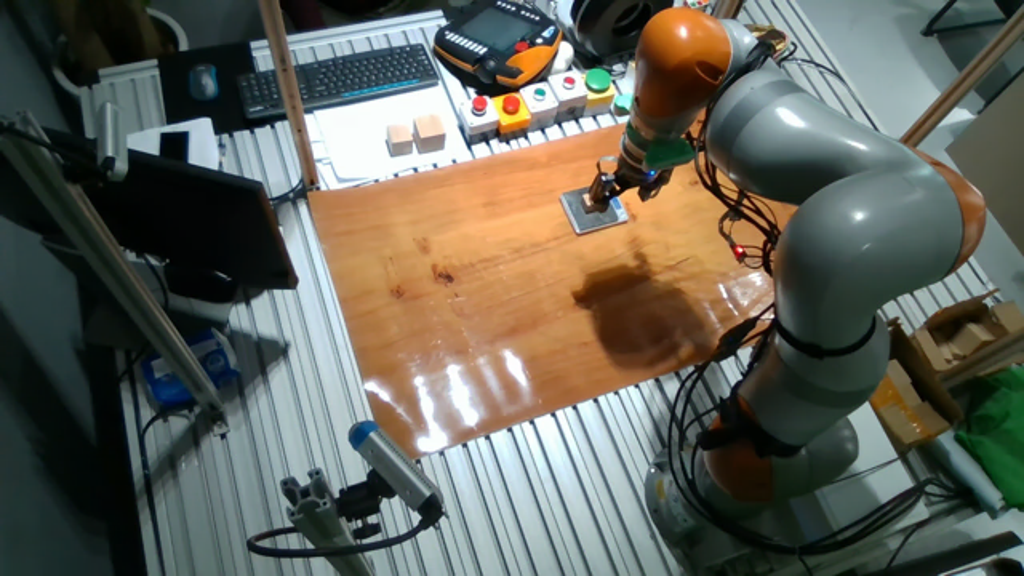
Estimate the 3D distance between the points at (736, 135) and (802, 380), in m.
0.298
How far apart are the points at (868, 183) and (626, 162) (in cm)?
51.0
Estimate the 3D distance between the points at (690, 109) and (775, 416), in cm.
43.7
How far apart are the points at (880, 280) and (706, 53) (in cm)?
39.9
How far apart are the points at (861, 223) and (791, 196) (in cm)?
16.1
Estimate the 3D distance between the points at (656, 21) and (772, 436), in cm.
55.9
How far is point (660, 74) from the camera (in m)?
0.978
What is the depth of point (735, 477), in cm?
95.2
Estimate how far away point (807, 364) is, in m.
0.834
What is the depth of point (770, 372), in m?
0.898
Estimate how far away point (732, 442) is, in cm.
94.7
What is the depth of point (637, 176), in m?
1.207
